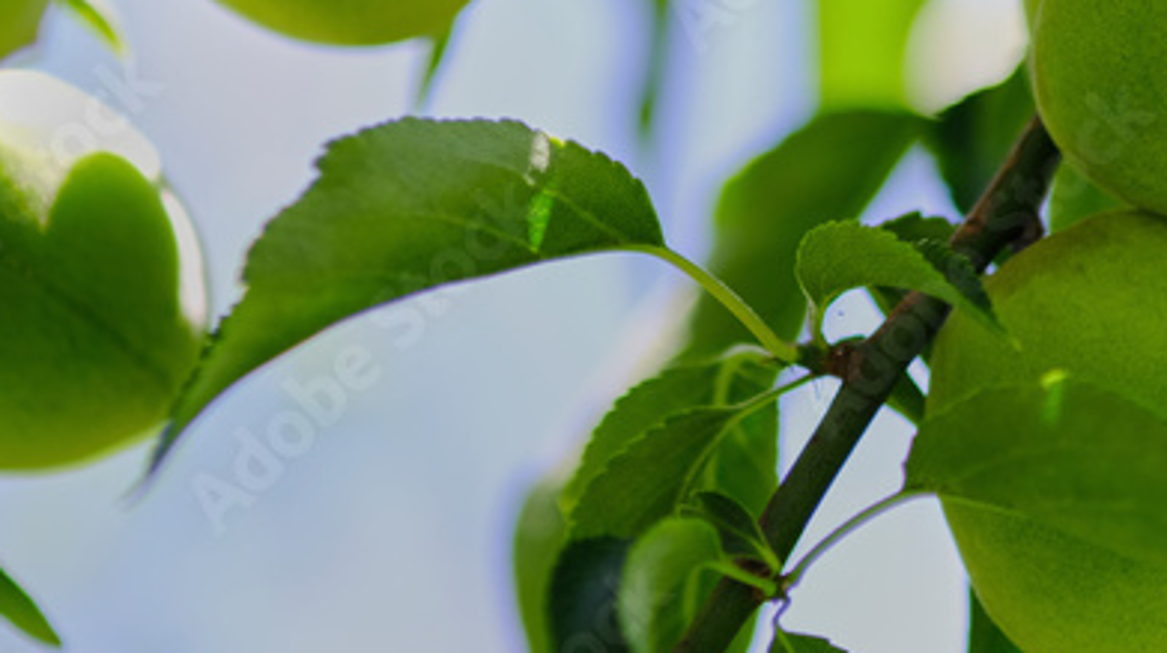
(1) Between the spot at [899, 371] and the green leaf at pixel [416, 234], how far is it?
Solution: 42 mm.
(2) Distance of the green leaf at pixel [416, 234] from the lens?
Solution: 299 mm.
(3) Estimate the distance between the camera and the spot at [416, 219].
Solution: 298 mm.
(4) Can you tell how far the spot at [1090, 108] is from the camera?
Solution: 315 mm.
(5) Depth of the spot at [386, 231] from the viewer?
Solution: 296 mm.
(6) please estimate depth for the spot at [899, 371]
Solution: 309 mm.
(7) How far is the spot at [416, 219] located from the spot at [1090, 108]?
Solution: 58 mm.
